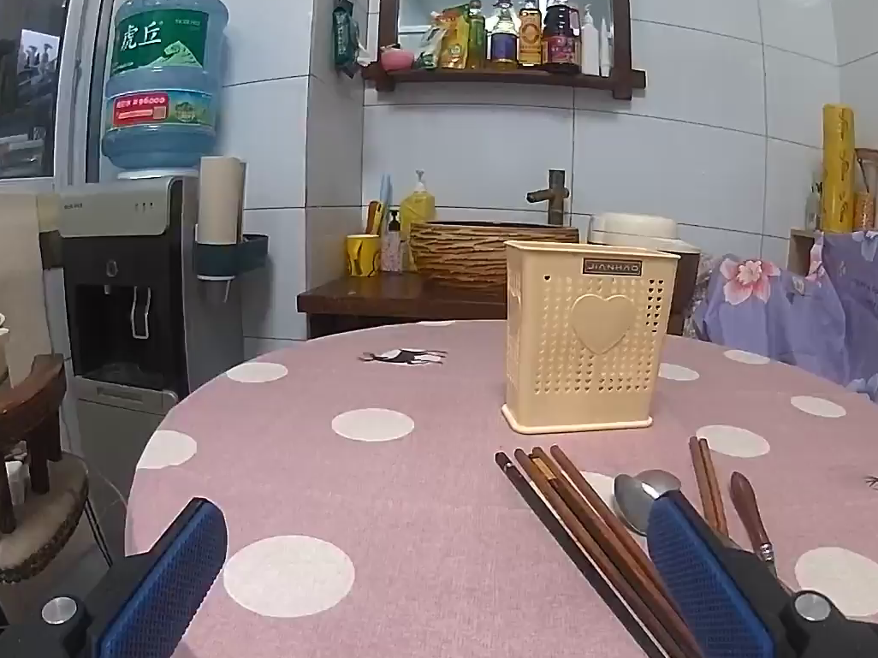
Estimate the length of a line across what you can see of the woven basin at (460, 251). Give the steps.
True size ≈ 13.3 cm
Edge pixels: (491, 288), (494, 222)
Size in pixels = √((494 - 491)² + (288 - 222)²) = 66 px
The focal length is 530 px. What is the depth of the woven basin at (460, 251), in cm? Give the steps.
Distance = focal length · true size / size in pixels = 530 · 13.3 / 66 = 106.8 cm
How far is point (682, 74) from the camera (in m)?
1.216
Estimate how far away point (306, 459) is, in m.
0.375
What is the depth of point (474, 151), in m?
1.370
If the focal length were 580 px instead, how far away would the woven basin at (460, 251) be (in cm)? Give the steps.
Distance = focal length · true size / size in pixels = 580 · 13.3 / 66 = 116.9 cm
